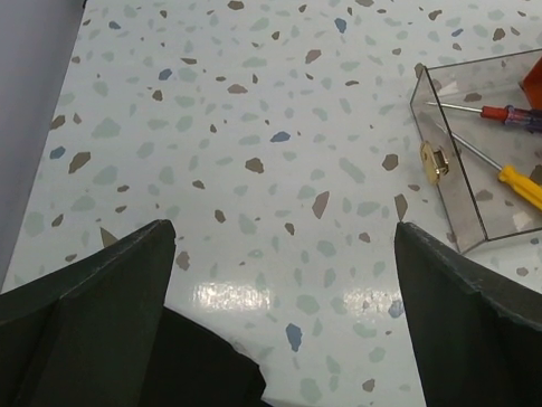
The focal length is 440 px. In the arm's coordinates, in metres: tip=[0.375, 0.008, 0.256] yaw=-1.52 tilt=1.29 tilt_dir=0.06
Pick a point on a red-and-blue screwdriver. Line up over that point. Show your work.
Red-and-blue screwdriver: at (535, 120)
Going straight down, the gripper lands at: (301, 314)
Gap right in the picture: about 0.227 m
Gap up in the picture: about 0.174 m
Picture right, in the arm's axes = (cos(yaw), sin(yaw)) = (cos(-1.52), sin(-1.52)) = (0.051, -0.999)
Picture up, in the arm's axes = (-sin(yaw), cos(yaw)) = (0.999, 0.051)
Move = gap right * picture right + gap up * picture up = 0.227 * (0.051, -0.999) + 0.174 * (0.999, 0.051) = (0.185, -0.218) m
Goal = tip + move = (0.375, 0.008) + (0.185, -0.218) = (0.560, -0.210) m
Distance to move = sqrt(0.185^2 + (-0.218)^2) = 0.286 m
Lined up before moving (within 0.02 m)? 0.286 >= 0.02, so no
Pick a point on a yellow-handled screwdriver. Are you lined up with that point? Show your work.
Yellow-handled screwdriver: at (522, 185)
Going straight down, the gripper lands at: (301, 314)
Gap right in the picture: about 0.199 m
Gap up in the picture: about 0.106 m
Picture right, in the arm's axes = (cos(yaw), sin(yaw)) = (cos(-1.52), sin(-1.52)) = (0.051, -0.999)
Picture up, in the arm's axes = (-sin(yaw), cos(yaw)) = (0.999, 0.051)
Move = gap right * picture right + gap up * picture up = 0.199 * (0.051, -0.999) + 0.106 * (0.999, 0.051) = (0.116, -0.193) m
Goal = tip + move = (0.375, 0.008) + (0.116, -0.193) = (0.491, -0.185) m
Distance to move = sqrt(0.116^2 + (-0.193)^2) = 0.225 m
Lined up (within 0.02 m)? 0.225 >= 0.02, so no
